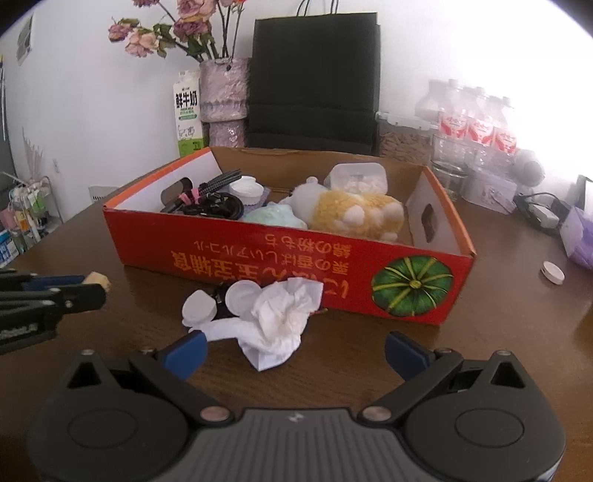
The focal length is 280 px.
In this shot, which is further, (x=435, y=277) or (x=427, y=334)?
(x=427, y=334)

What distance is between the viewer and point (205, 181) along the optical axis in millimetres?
378

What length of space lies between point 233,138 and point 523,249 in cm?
60.9

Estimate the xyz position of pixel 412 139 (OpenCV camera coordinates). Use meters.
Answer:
(0.210, -0.234, 0.433)

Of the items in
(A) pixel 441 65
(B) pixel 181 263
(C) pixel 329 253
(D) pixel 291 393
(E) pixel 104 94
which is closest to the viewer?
(D) pixel 291 393

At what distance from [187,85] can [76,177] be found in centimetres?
99.5

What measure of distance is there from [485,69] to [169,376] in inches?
27.04

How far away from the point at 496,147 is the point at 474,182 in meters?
0.122

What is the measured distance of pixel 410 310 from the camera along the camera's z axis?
0.654ft

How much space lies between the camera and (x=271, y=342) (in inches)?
6.74

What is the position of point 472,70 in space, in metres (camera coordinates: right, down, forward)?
(0.366, -0.412, 0.375)

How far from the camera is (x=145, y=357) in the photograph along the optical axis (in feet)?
0.252

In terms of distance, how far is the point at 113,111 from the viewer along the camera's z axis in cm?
72.6

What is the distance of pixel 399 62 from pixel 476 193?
1.046 feet

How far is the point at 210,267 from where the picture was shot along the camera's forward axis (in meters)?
0.224

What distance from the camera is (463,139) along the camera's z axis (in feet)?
1.411

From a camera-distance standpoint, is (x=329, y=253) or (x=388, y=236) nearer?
(x=329, y=253)

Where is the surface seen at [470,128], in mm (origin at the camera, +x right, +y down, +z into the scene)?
(344, -277, 417)

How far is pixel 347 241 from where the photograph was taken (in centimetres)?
17.6

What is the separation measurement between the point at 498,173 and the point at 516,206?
3.24 inches

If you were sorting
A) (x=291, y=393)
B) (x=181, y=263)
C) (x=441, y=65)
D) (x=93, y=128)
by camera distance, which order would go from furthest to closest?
(x=93, y=128), (x=441, y=65), (x=181, y=263), (x=291, y=393)

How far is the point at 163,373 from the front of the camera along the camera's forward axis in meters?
0.069
